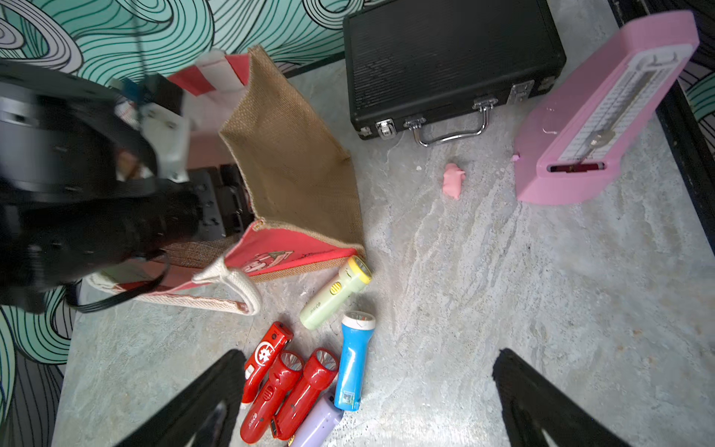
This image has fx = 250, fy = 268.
Which side edge of the image does the blue flashlight fail to be nearer to than the pink metronome, right or left?
Answer: Right
From the camera's view, which side of the gripper is the pink metronome on, right or left?
Answer: Right
